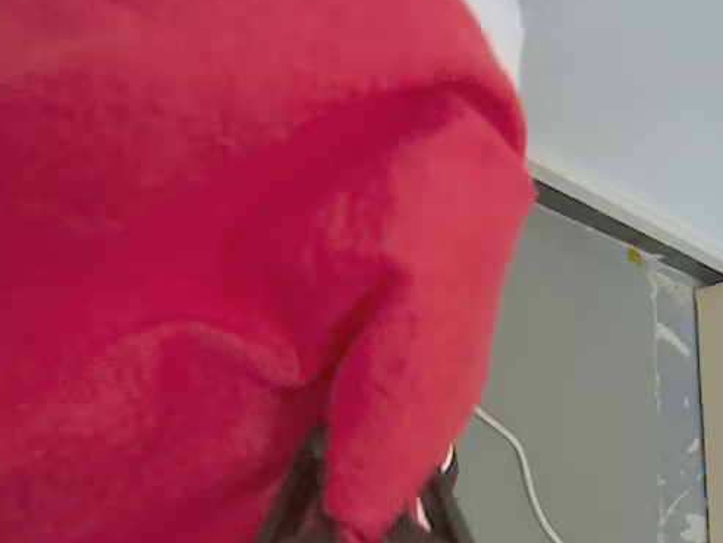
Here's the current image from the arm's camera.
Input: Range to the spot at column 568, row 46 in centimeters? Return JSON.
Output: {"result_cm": 67.3}
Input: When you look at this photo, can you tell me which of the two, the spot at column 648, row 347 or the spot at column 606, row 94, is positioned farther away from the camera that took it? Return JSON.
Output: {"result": "spot at column 648, row 347"}
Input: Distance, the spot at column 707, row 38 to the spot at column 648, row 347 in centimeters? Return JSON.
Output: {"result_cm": 44.0}
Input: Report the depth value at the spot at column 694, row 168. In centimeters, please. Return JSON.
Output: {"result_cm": 81.2}
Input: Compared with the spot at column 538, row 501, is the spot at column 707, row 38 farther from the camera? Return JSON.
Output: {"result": false}
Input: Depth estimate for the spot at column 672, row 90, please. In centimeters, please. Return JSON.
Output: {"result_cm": 70.5}
